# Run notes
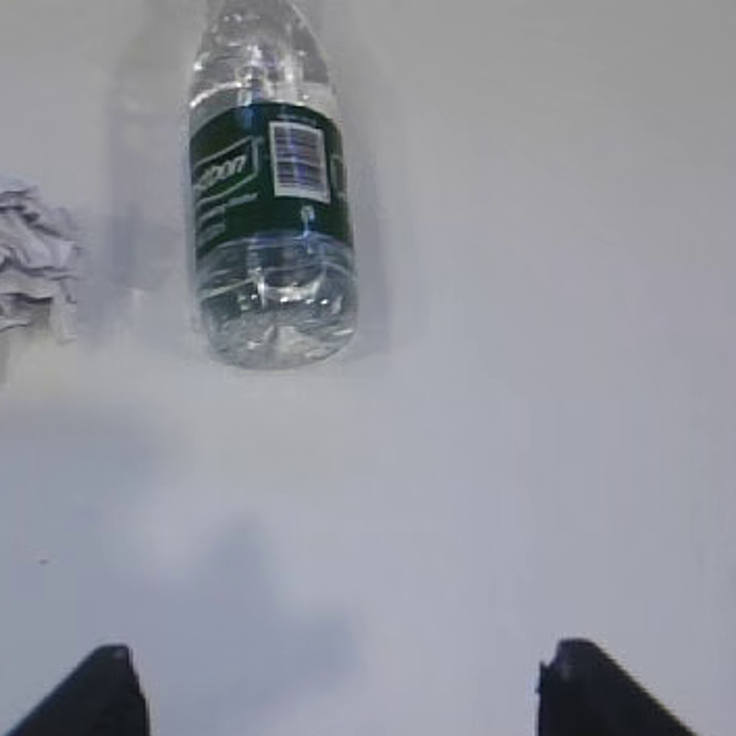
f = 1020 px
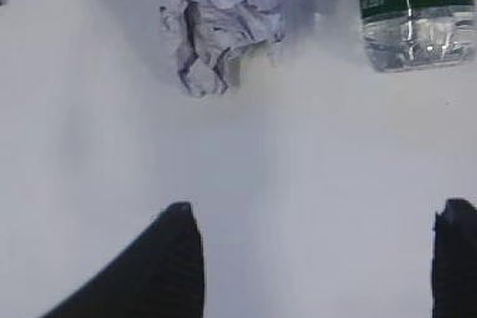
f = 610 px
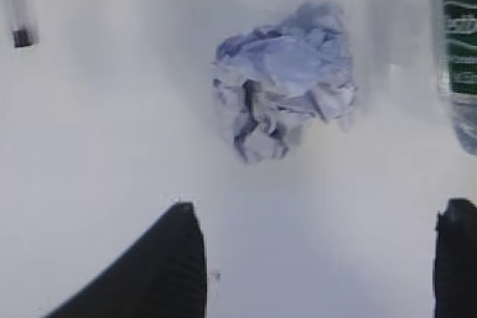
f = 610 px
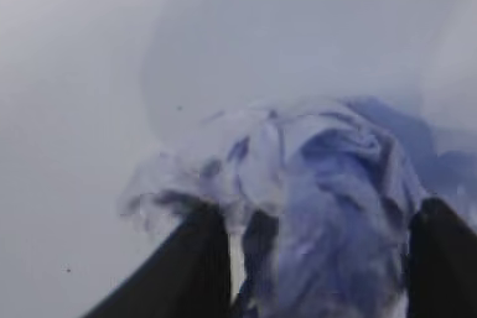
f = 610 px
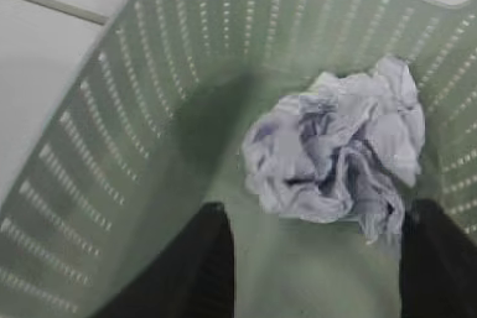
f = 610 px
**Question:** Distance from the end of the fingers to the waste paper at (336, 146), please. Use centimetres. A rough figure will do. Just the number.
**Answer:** 12

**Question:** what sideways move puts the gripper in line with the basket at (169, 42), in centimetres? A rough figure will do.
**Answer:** left: 5

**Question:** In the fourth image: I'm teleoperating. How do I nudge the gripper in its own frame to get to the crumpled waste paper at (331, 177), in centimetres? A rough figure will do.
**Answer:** right: 0, up: 2, back: 1

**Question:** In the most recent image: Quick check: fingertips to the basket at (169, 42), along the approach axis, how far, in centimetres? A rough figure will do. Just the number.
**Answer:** 12

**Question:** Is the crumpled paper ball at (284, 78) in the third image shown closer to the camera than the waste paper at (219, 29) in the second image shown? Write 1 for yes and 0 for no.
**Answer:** 1

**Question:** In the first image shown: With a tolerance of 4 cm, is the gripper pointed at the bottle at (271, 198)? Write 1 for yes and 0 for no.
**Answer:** 1

